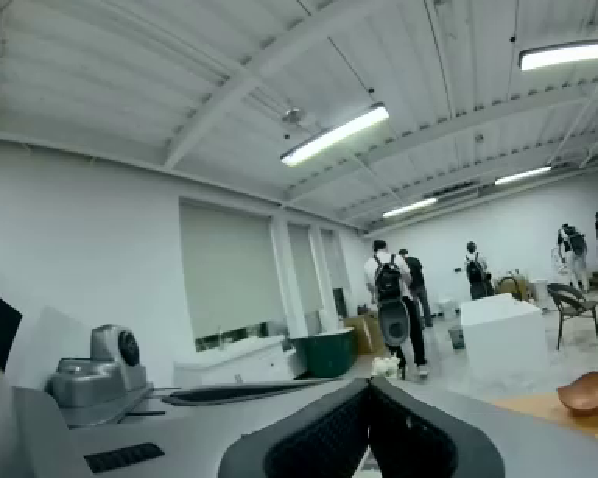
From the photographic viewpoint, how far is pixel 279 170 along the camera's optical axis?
3.26 m

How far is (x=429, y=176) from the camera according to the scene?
12.491 ft

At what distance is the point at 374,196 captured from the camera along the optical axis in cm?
449.1

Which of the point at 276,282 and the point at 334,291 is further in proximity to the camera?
the point at 334,291

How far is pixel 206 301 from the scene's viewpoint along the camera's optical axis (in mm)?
2665

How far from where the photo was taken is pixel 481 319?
5.129ft

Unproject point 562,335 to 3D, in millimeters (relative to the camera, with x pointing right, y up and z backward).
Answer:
(2774, -1013, -1356)

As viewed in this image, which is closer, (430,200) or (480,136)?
(480,136)

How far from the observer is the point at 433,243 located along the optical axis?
450.2 centimetres

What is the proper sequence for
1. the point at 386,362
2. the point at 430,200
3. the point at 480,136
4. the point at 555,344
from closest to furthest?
the point at 386,362 → the point at 555,344 → the point at 480,136 → the point at 430,200

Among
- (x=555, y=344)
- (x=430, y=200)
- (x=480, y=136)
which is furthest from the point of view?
(x=430, y=200)

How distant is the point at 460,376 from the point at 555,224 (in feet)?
13.34

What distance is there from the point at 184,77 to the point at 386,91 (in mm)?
1732

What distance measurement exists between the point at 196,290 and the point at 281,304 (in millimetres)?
1338

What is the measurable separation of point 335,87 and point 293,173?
1550 mm

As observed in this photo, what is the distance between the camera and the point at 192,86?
1779mm

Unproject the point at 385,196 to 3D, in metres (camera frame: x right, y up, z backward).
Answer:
(1.650, 0.857, -4.369)

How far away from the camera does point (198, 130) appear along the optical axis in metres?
1.99

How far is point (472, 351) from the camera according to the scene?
4.960 feet

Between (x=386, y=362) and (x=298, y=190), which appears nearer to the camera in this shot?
(x=386, y=362)

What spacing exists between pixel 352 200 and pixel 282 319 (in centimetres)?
261.9

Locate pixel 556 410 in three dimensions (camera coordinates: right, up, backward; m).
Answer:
(0.880, -0.620, -0.370)

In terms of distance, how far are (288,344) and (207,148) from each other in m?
2.77
